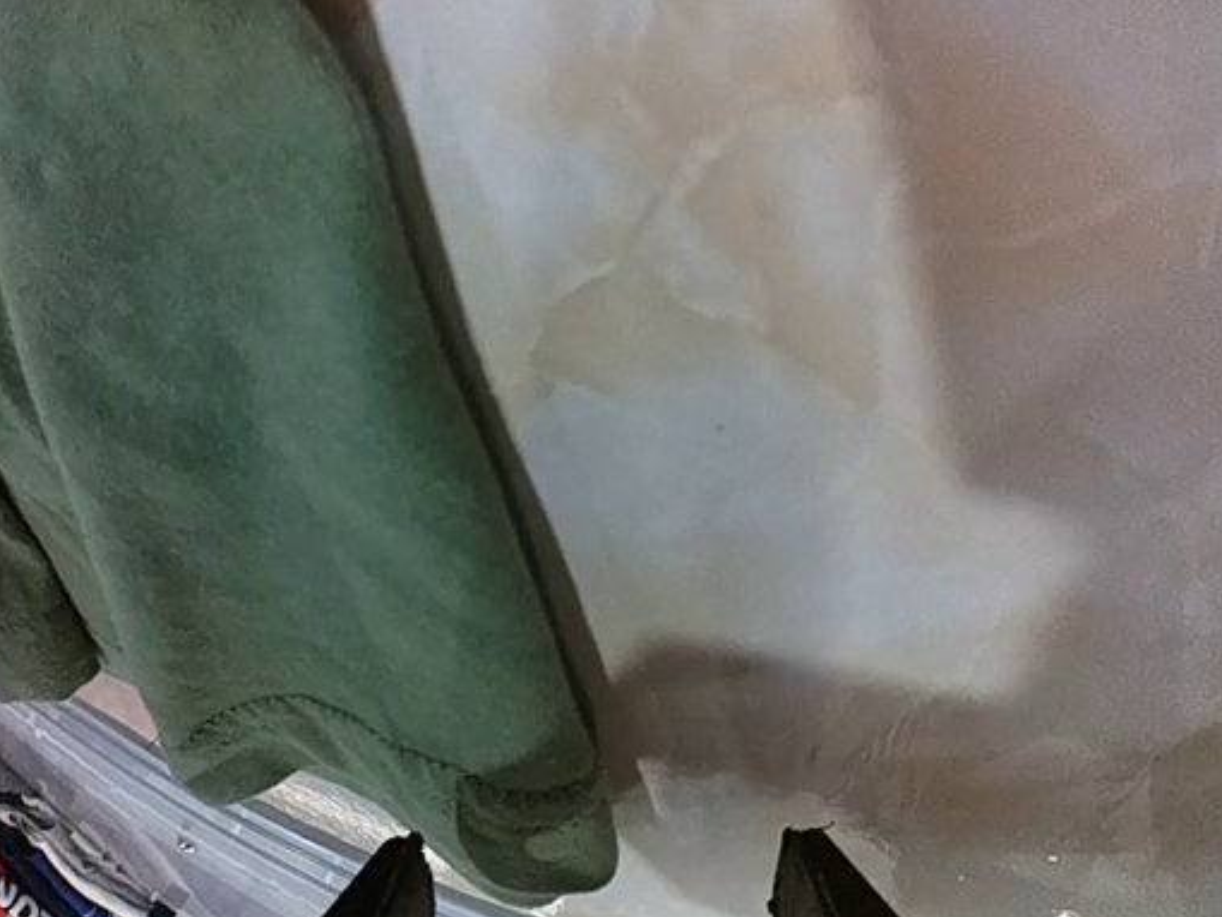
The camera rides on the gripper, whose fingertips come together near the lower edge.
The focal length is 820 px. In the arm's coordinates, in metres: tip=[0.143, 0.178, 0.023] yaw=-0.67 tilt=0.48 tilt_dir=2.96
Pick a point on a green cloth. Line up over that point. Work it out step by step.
Green cloth: at (135, 358)
Going straight down, the gripper lands at: (625, 832)
Gap right in the image ≈ -0.049 m
Gap up in the image ≈ 0.063 m
Image right, in the arm's axes = (cos(yaw), sin(yaw)) = (cos(-0.67), sin(-0.67)) = (0.784, -0.621)
Image up, in the arm's axes = (-sin(yaw), cos(yaw)) = (0.621, 0.784)
Move = gap right × image right + gap up × image up = -0.049 × (0.784, -0.621) + 0.063 × (0.621, 0.784) = (0.001, 0.080) m
Goal = tip + move = (0.143, 0.178) + (0.001, 0.080) = (0.144, 0.258) m
Distance to move = √(0.001² + 0.080²) = 0.080 m
Lined up before moving (within 0.02 m)? 0.080 ≥ 0.02, so no
